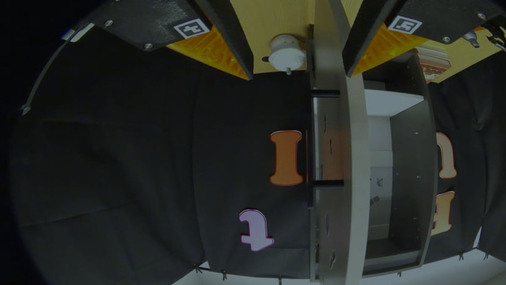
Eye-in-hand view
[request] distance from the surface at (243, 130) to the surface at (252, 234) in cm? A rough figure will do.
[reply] 27
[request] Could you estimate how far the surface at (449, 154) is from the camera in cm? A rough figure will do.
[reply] 32
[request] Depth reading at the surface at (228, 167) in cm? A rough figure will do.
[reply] 44
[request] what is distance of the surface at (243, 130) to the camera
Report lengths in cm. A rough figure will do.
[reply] 45
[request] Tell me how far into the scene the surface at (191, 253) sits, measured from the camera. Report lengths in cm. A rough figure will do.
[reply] 43
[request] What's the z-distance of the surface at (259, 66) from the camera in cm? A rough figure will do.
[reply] 40
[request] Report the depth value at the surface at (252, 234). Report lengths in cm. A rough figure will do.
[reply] 41
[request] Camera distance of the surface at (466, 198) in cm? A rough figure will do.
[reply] 28
